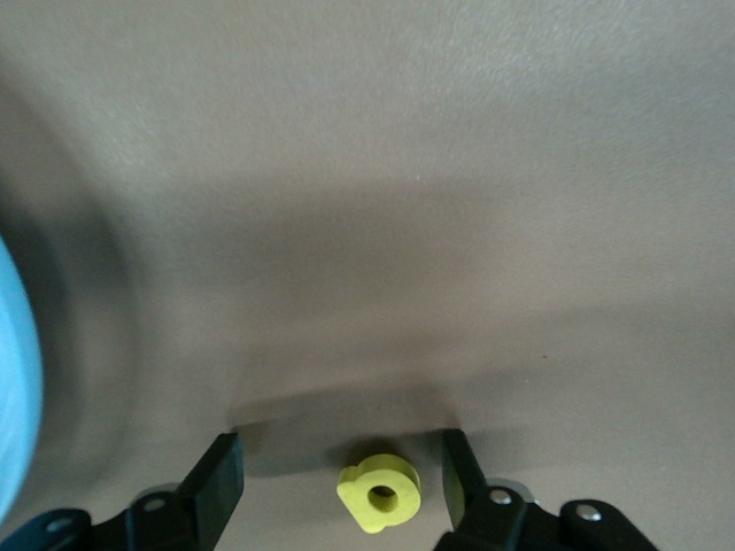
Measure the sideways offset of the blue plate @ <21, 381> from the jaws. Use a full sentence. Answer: Centering the tool tip on the blue plate @ <21, 381> calls for a sideways translation of 80 mm left.
